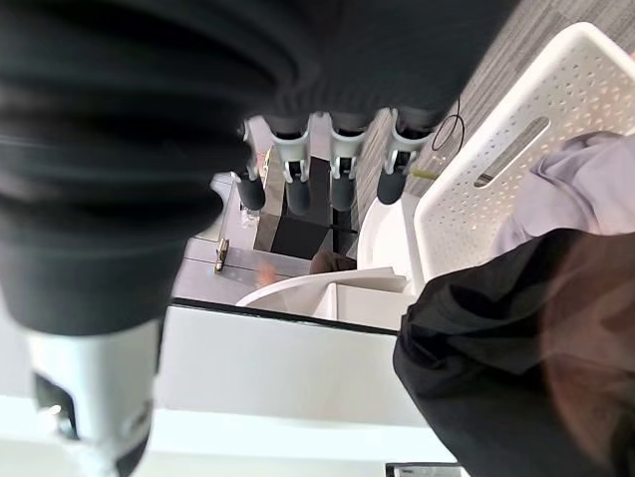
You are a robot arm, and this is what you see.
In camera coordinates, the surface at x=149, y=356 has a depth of 7 centimeters.
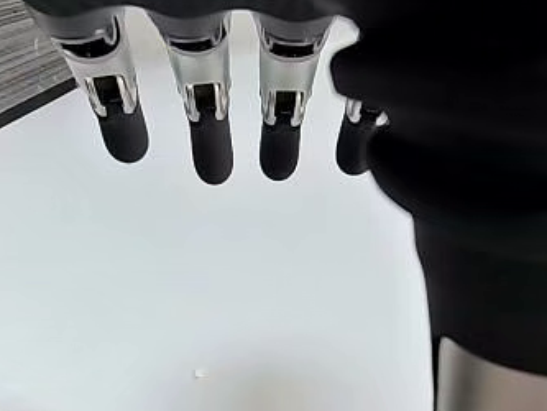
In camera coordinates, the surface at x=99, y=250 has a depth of 53 centimeters.
